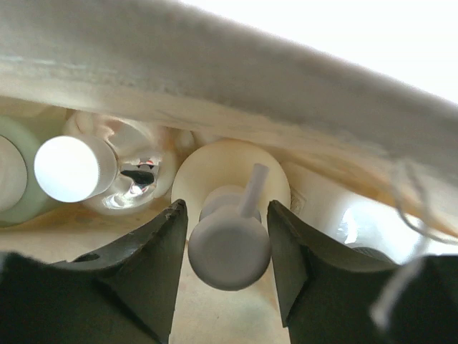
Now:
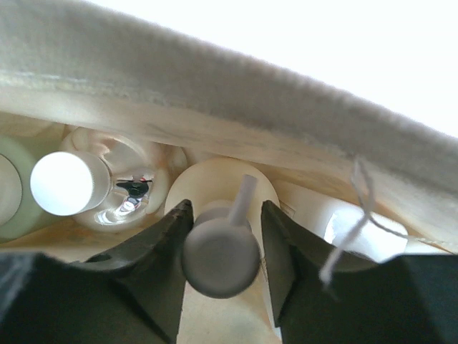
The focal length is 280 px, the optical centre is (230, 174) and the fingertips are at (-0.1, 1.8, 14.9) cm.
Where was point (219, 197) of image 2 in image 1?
[229, 182]
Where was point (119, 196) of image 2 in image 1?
[127, 180]
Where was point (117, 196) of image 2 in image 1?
[124, 180]
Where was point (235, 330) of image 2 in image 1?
[245, 315]
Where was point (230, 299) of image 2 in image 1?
[237, 291]
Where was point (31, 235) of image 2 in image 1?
[38, 219]
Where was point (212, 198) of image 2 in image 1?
[221, 183]
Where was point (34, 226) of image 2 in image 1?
[41, 209]
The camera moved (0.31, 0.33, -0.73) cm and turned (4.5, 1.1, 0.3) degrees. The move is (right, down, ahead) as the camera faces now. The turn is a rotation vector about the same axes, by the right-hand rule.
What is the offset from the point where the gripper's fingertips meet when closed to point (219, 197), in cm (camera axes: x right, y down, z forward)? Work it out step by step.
Same point in image 1: (229, 182)
Lens distortion: small
Without the rotation = (229, 182) rotated by (-4.5, -1.1, -0.3) degrees = (224, 204)
Shift in y = 204 - 197 = 7 px, too small to triangulate
Depth ≈ 16.5 cm
Right of the camera = (x - centre x) · depth / focal length = (219 - 230) · 16.5 / 280 = -0.6 cm
Down from the camera = (y - centre y) · depth / focal length = (197 - 174) · 16.5 / 280 = 1.4 cm
Offset = (right, down, depth) - fingertips = (-0.6, 1.4, 16.5) - (-0.1, 1.8, 14.9) = (-0.5, -0.4, 1.6) cm
If I closed now, would that point be between the fingertips? maybe
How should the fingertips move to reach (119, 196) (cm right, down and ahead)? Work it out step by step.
Same point in image 1: (127, 180)
Lens distortion: small
Without the rotation = (127, 180) rotated by (-4.5, -1.1, -0.3) degrees = (120, 203)
Shift in y = 203 - 196 = 7 px, too small to triangulate
Depth ≈ 15.8 cm
Right of the camera = (x - centre x) · depth / focal length = (119 - 230) · 15.8 / 280 = -6.3 cm
Down from the camera = (y - centre y) · depth / focal length = (196 - 174) · 15.8 / 280 = 1.2 cm
Offset = (right, down, depth) - fingertips = (-6.3, 1.2, 15.8) - (-0.1, 1.8, 14.9) = (-6.2, -0.6, 0.9) cm
If I closed now, would that point be between the fingertips? no
